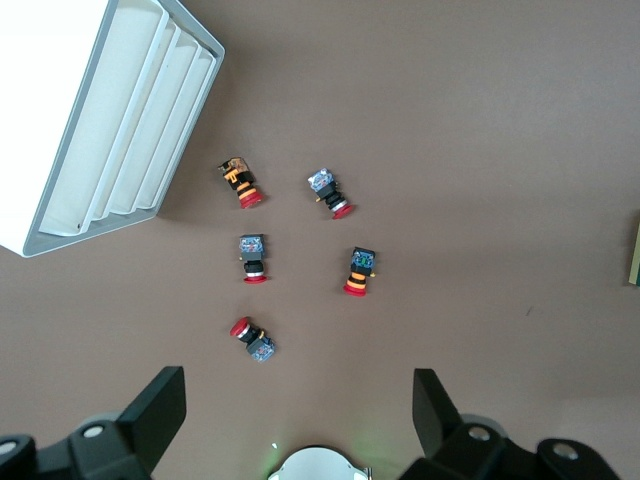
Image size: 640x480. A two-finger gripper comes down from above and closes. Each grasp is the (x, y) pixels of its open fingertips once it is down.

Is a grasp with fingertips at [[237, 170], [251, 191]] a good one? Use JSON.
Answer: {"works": false, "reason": "too_narrow"}

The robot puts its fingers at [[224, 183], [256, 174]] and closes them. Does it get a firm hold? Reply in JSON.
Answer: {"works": true}

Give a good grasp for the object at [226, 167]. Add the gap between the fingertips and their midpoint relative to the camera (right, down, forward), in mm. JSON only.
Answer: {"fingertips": [[226, 157], [258, 206]], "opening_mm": 90, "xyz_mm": [-128, -98, 616]}

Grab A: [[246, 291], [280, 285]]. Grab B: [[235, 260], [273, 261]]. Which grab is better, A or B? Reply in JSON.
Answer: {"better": "B", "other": "misses"}

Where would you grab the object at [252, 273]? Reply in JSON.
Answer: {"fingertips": [[238, 257], [270, 258]]}

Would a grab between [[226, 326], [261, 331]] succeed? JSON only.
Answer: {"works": false, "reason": "slips"}

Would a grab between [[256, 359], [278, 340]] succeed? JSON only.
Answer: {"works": true}

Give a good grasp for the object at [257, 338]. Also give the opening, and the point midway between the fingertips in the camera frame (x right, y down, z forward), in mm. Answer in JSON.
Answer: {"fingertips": [[243, 347], [265, 327]], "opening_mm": 56, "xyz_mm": [-119, 163, 674]}

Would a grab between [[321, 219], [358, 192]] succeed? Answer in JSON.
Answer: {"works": true}

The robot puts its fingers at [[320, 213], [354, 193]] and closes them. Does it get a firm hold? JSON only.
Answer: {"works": true}

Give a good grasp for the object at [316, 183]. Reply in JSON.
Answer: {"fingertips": [[312, 205], [344, 185]]}

